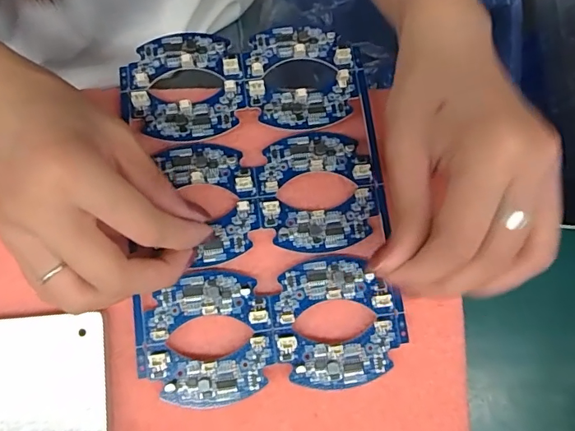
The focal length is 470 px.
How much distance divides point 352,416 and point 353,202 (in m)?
0.113

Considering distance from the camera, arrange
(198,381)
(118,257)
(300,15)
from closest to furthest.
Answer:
(118,257)
(198,381)
(300,15)

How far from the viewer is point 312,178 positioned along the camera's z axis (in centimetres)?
26.1

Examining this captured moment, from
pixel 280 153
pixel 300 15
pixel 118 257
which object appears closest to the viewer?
pixel 118 257

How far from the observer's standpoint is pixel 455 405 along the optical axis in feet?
0.802

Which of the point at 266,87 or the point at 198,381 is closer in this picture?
the point at 198,381

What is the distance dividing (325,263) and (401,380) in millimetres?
73

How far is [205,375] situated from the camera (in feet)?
0.768

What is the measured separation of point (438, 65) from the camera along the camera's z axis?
0.203m

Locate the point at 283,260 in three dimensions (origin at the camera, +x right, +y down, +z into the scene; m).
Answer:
(-0.002, 0.024, 0.247)

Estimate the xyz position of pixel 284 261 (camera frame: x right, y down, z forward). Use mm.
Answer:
(-2, 25, 247)

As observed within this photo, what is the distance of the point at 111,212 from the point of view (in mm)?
190

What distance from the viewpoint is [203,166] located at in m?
0.253

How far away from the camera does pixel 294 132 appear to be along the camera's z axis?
0.860 ft

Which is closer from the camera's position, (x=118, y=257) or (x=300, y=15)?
(x=118, y=257)

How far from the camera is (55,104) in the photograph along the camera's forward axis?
20.0 cm

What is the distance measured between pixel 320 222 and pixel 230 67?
0.101 meters

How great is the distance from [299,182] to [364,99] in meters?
0.062

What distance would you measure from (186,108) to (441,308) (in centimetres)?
17.8

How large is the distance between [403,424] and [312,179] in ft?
0.455

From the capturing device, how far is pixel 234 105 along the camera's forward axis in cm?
26.3

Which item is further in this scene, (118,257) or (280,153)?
(280,153)

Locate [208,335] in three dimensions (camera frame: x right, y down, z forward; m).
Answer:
(-0.041, 0.063, 0.243)
